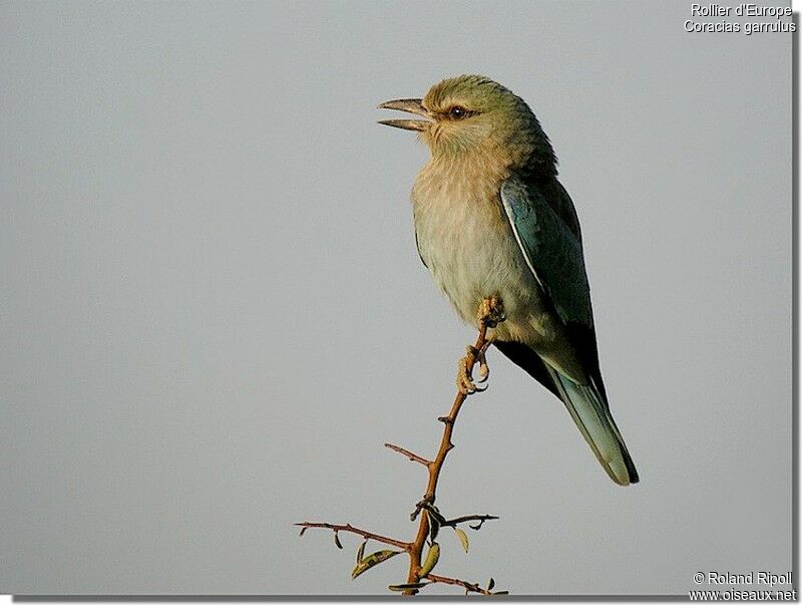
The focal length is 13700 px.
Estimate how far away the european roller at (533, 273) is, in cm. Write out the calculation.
Edge pixels: (479, 74), (615, 482)
Physical size ≈ 26.0 cm
Apparent size = sqrt((615 - 479)^2 + (482 - 74)^2) = 430 px
Distance from the camera = focal length * physical size / apparent size = 13700 * 26.0 / 430 = 828.4 cm
